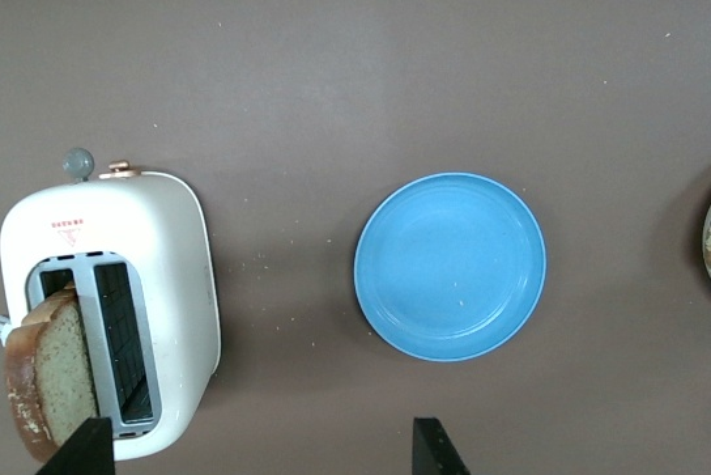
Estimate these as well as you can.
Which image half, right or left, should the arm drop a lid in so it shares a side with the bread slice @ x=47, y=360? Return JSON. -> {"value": "left"}
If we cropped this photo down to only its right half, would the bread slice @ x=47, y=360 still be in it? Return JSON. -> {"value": "no"}
